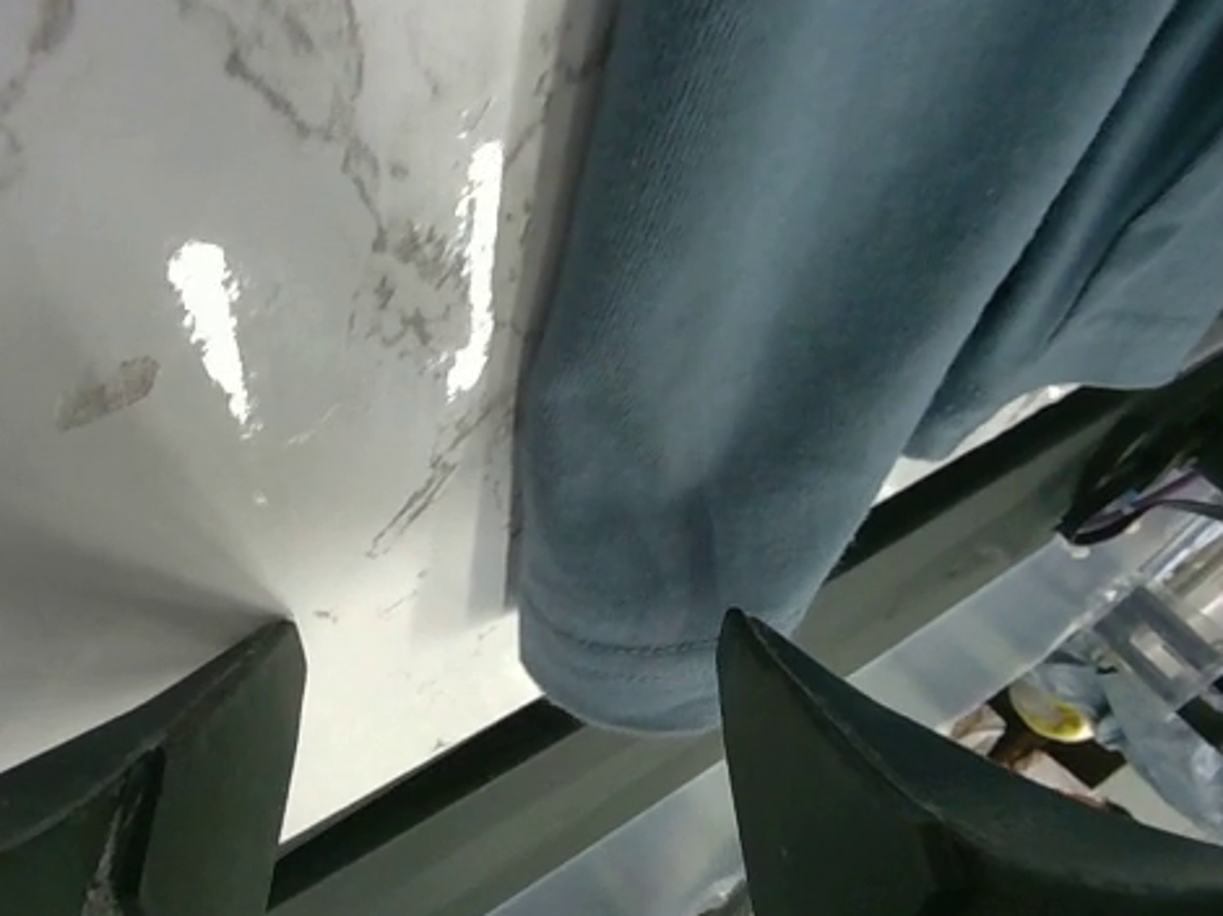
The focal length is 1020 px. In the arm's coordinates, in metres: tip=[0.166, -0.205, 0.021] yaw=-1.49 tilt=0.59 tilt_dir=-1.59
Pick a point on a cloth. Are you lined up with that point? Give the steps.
Cloth: pixel (945, 149)
Where the gripper would land: (434, 551)
Error right in the image: about 0.076 m
Error up in the image: about 0.050 m
Image right, in the arm's axes = (cos(yaw), sin(yaw)) = (cos(-1.49), sin(-1.49)) = (0.081, -0.997)
Image up, in the arm's axes = (-sin(yaw), cos(yaw)) = (0.997, 0.081)
Move = error right * image right + error up * image up = 0.076 * (0.081, -0.997) + 0.050 * (0.997, 0.081) = (0.056, -0.072) m
New position = tip + move = (0.166, -0.205) + (0.056, -0.072) = (0.222, -0.277) m
Distance to move = sqrt(0.056^2 + (-0.072)^2) = 0.091 m
Lined up (within 0.02 m)? 0.091 >= 0.02, so no
